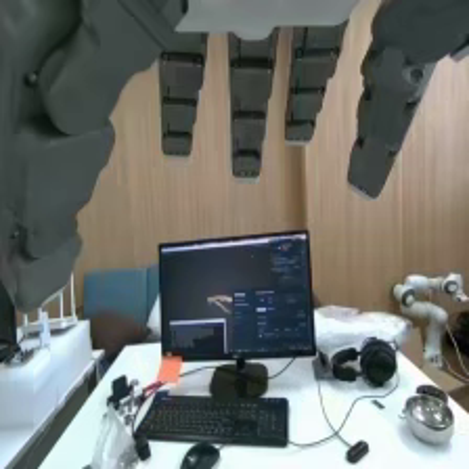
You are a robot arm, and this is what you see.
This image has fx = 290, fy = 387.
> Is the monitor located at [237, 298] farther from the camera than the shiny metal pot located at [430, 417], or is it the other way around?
monitor
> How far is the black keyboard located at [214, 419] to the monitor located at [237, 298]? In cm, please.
30.0
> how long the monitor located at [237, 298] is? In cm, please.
52.4
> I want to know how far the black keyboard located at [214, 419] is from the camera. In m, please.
0.847
